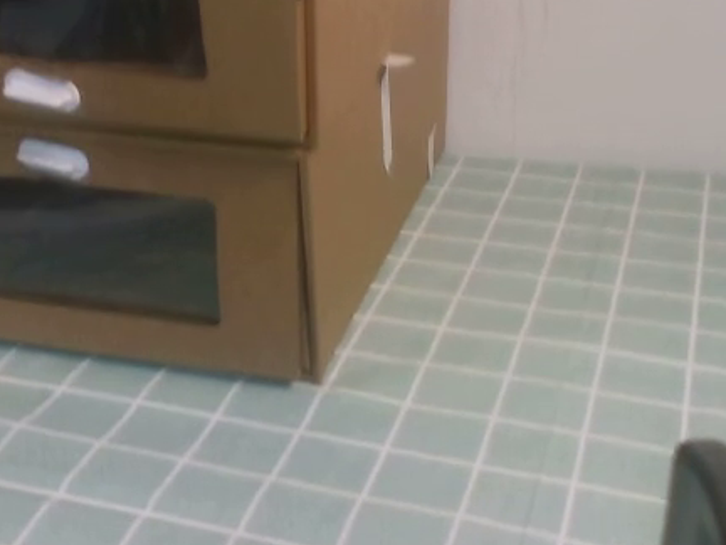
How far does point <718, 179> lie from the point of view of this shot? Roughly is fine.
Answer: 79 cm.
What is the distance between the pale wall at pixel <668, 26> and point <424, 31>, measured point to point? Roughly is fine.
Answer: 19 cm.
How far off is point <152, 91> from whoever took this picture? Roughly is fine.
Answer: 50 cm.
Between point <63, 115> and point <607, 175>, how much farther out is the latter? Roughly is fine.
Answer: 28 cm.
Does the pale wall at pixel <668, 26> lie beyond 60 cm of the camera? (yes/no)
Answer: Yes.
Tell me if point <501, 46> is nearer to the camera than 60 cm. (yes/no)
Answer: No.
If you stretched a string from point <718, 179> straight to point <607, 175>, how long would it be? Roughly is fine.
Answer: 8 cm.
